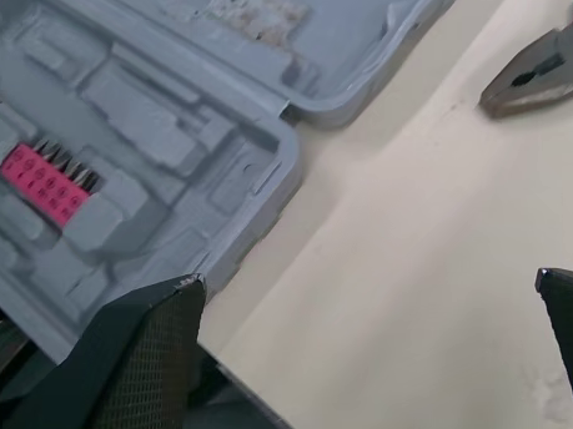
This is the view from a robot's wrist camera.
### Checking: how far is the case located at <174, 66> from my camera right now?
214 millimeters

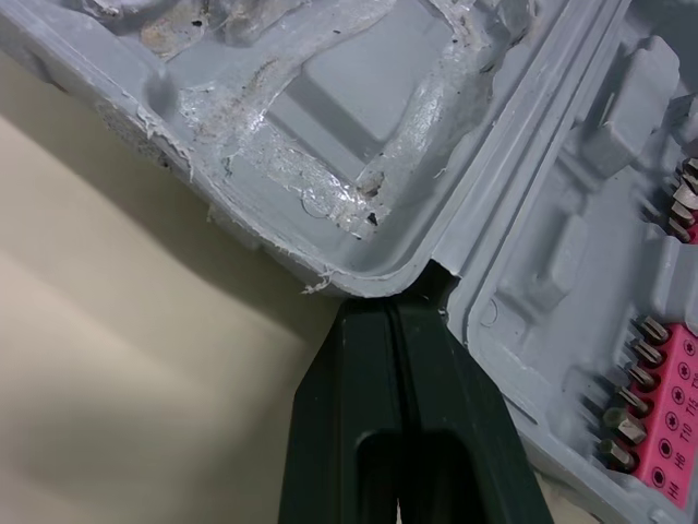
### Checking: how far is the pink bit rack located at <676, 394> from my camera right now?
113 millimeters

